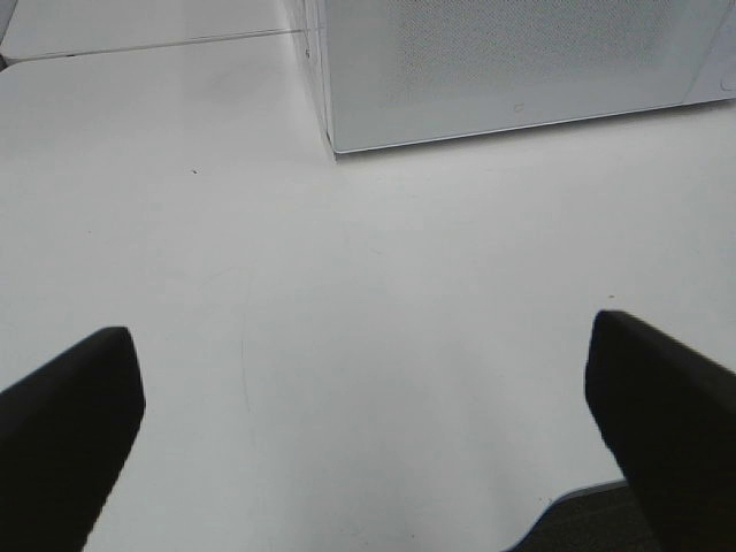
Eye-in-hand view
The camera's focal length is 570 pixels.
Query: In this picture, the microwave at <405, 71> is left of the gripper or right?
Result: Right.
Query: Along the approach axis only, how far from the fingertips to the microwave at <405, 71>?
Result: 400 millimeters.
